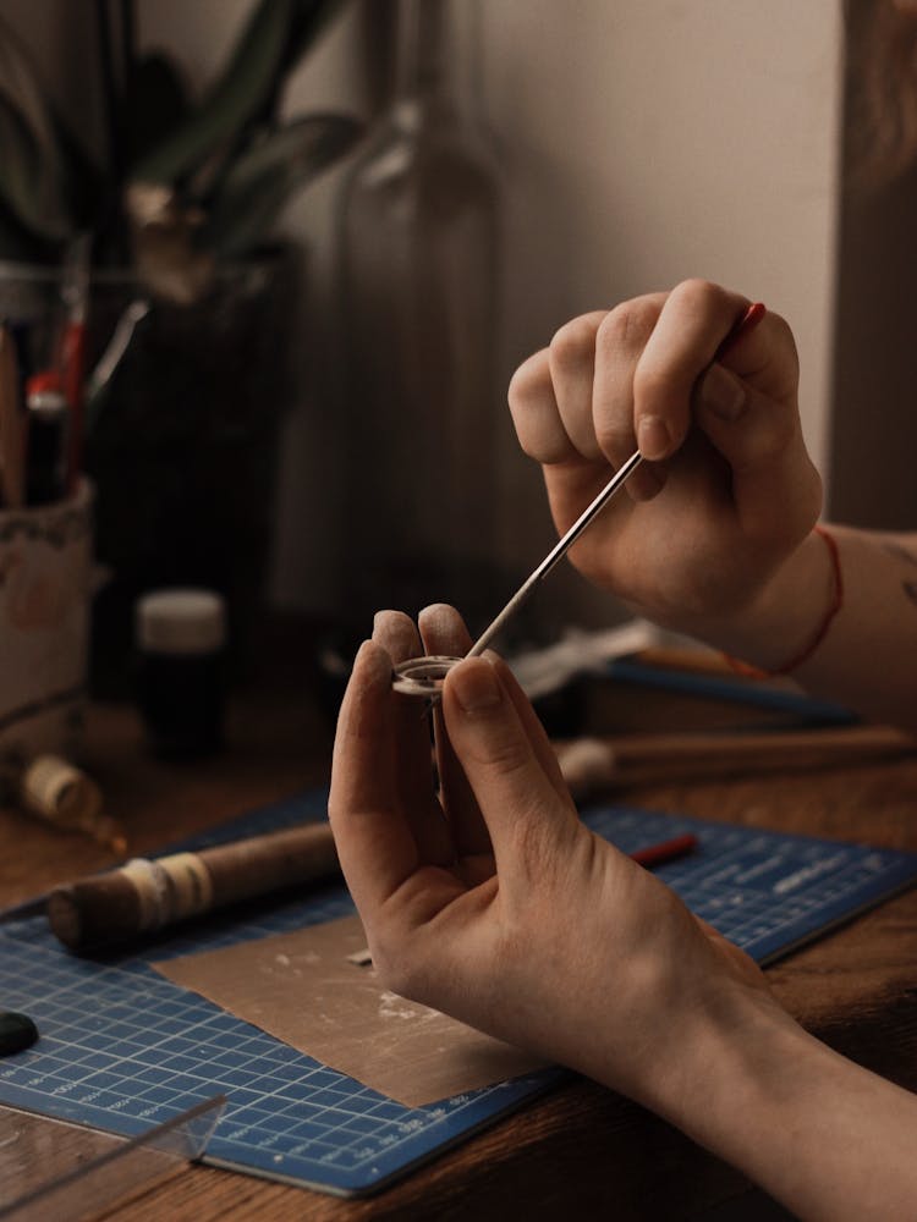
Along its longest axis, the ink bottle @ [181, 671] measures 0.072 m.
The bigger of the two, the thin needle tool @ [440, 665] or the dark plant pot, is the dark plant pot.
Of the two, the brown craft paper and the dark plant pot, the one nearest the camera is the brown craft paper.
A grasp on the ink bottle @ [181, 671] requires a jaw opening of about 0.037 m.
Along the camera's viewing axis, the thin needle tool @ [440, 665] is 0.815 m out.
